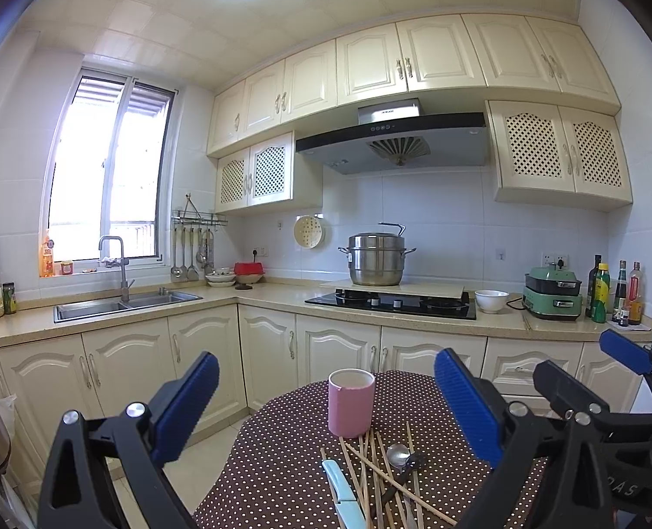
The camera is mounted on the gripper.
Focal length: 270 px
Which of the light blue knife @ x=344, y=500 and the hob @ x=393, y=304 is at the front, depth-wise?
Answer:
The light blue knife.
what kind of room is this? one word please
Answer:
kitchen
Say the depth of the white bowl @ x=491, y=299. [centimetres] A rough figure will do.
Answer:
Around 82 centimeters.
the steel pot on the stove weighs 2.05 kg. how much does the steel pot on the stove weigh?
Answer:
the steel pot weighs 2.05 kg.
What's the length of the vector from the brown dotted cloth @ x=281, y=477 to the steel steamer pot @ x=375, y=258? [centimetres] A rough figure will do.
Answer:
Around 89 centimeters.
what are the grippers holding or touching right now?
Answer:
nothing
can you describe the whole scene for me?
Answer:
it's a tiled room with cream cabinets, a sink under a window, and a stove with a big metal pot under a range hood. in front there's a round table with a dotted cloth, holding a pink cup, scattered chopsticks, spoons and a light blue-handled utensil. black and blue robot grippers show at both sides.
